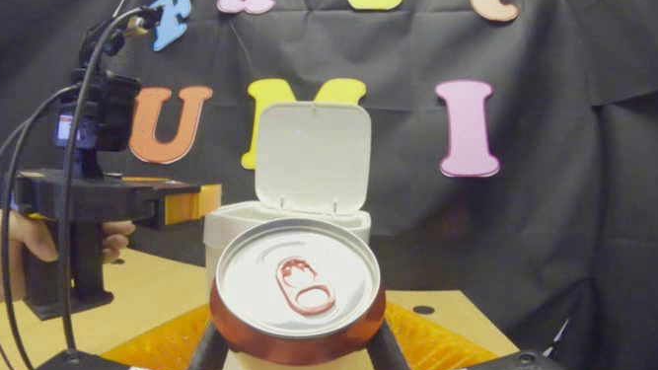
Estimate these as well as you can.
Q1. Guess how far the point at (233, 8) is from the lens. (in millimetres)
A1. about 925 millimetres

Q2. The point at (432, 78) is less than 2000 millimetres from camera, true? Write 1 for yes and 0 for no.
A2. 1

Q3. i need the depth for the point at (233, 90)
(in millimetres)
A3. about 910 millimetres

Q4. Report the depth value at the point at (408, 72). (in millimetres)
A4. about 839 millimetres

